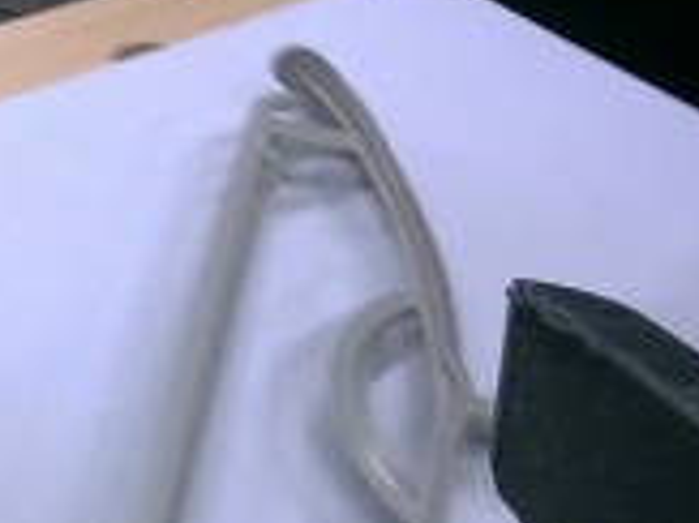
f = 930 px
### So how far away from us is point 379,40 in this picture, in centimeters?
62.1 cm

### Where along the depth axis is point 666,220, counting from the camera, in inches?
21.5 in

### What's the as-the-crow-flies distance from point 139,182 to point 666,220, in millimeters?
284 mm

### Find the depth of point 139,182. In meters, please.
0.452 m

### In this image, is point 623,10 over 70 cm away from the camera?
Yep

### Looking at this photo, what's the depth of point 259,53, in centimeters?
57.5 cm

